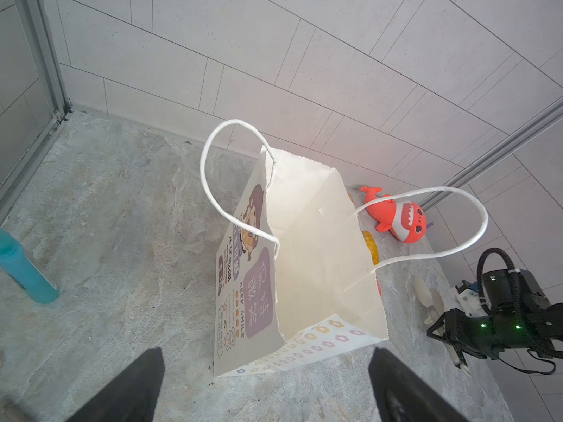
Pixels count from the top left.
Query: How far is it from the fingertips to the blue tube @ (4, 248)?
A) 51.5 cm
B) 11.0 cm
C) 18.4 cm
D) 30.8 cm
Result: D)
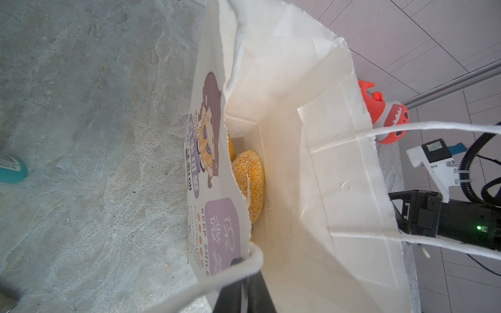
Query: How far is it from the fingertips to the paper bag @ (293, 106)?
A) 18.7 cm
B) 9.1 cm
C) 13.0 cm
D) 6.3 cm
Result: A)
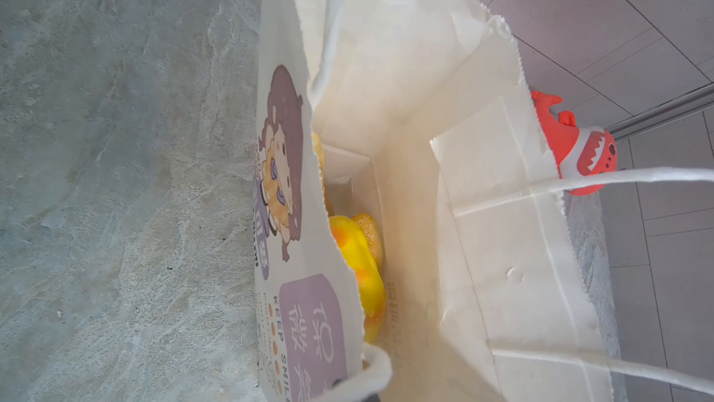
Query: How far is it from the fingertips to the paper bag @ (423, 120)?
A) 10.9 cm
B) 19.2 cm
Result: B)
